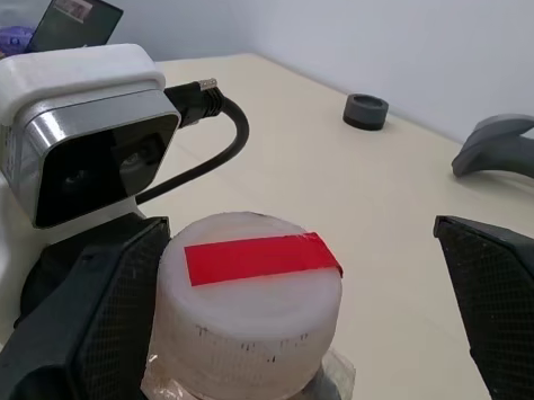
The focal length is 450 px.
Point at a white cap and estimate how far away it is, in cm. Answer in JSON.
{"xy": [242, 343], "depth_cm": 8.8}
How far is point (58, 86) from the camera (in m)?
0.12
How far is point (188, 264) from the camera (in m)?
0.10
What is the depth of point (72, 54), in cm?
12.3
